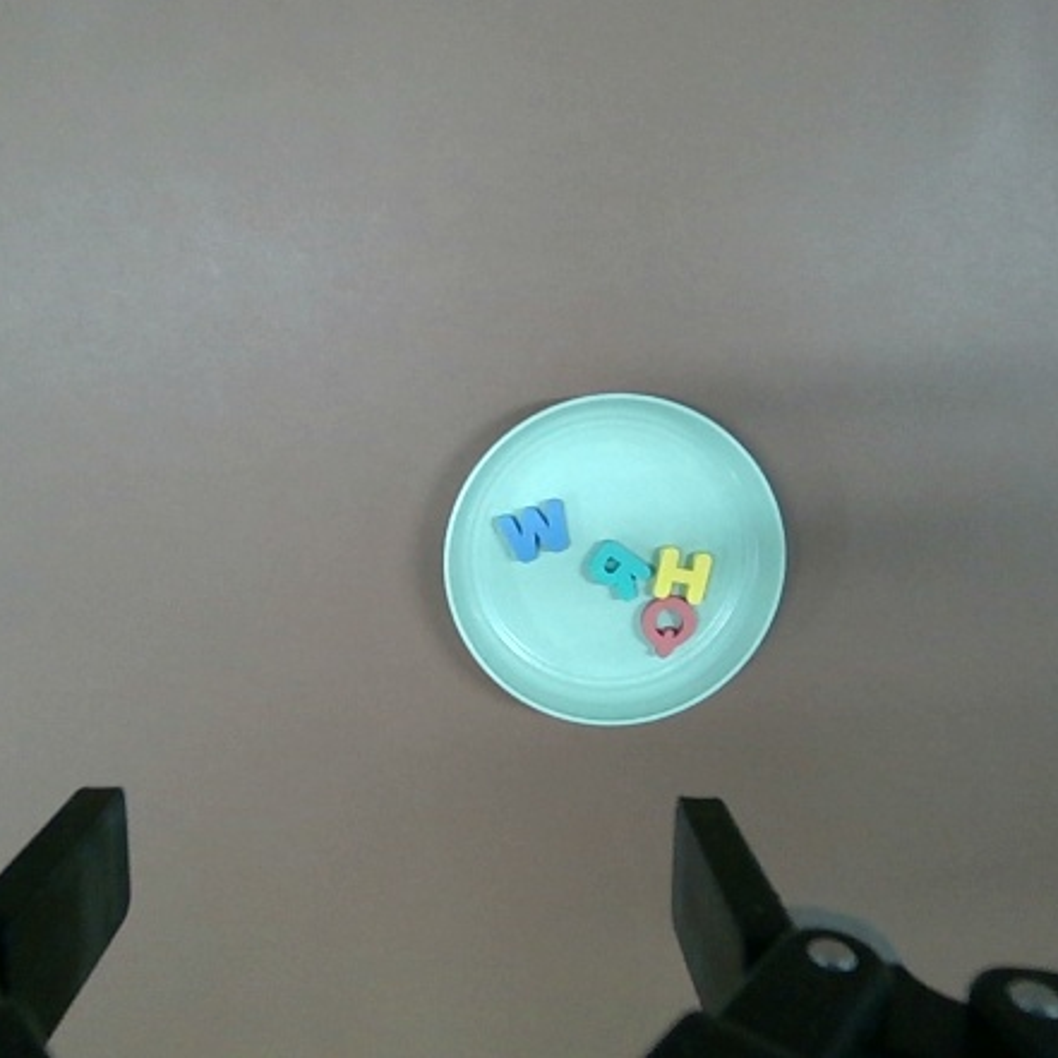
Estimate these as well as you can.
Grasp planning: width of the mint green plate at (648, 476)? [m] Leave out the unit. 0.198
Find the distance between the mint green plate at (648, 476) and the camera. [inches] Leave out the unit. 22.0
